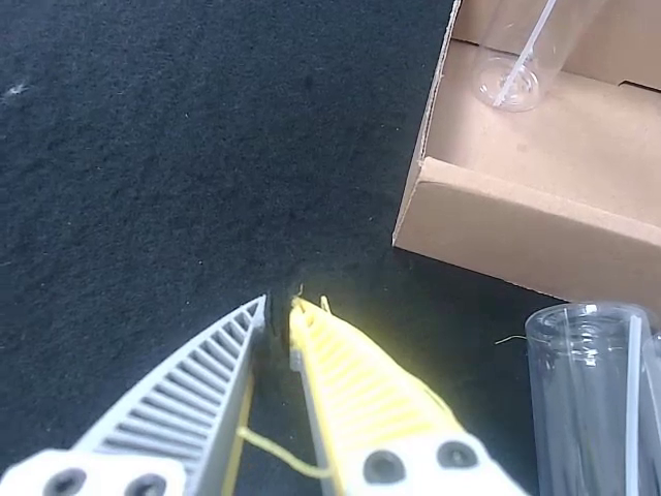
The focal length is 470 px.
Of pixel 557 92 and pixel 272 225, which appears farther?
pixel 557 92

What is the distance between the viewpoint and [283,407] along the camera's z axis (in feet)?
0.541

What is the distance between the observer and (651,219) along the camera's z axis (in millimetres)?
220

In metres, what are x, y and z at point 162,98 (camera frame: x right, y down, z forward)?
(-0.080, -0.073, 0.240)

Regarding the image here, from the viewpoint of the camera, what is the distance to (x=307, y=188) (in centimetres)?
21.7

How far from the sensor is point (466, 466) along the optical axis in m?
0.075

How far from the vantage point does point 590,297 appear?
0.586 feet

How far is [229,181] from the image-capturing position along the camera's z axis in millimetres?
216

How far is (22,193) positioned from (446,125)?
0.665ft

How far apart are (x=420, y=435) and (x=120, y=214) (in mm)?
168

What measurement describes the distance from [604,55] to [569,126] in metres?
0.045

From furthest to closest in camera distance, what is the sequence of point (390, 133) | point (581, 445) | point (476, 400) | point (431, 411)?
point (390, 133)
point (476, 400)
point (581, 445)
point (431, 411)

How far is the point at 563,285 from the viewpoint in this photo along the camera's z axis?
0.179 m

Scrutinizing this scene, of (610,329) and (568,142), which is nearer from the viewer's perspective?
(610,329)

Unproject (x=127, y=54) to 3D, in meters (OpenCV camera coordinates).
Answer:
(-0.103, -0.102, 0.255)

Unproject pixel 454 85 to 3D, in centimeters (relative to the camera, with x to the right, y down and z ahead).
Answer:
(7.4, -8.6, 25.8)

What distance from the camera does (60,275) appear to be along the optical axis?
0.188 m

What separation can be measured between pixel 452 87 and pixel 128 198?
0.177 meters

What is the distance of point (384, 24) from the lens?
0.924 ft

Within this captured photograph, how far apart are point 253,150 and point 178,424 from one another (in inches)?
6.32

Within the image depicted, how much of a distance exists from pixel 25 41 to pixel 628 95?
1.097 feet

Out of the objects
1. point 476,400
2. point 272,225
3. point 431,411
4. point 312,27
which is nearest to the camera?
point 431,411

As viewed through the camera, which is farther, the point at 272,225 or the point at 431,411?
the point at 272,225
